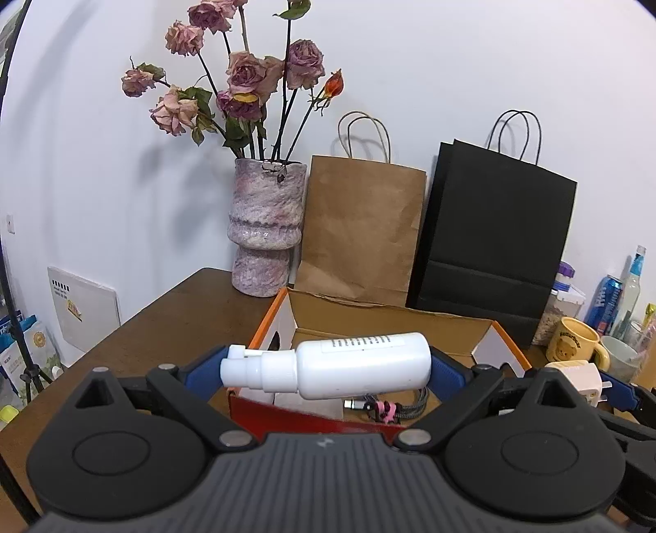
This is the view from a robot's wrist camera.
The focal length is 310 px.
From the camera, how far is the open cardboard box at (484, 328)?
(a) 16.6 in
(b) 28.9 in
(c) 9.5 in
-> (a) 16.6 in
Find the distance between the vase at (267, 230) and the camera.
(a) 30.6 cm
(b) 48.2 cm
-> (b) 48.2 cm
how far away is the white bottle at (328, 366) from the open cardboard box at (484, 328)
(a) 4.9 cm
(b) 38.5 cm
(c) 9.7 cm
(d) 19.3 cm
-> (b) 38.5 cm
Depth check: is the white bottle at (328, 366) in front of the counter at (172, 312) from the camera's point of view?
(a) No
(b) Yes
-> (b) Yes
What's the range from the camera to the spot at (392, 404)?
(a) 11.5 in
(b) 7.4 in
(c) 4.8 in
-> (a) 11.5 in
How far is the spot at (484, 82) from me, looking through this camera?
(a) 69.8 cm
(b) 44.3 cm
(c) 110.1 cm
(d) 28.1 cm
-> (b) 44.3 cm
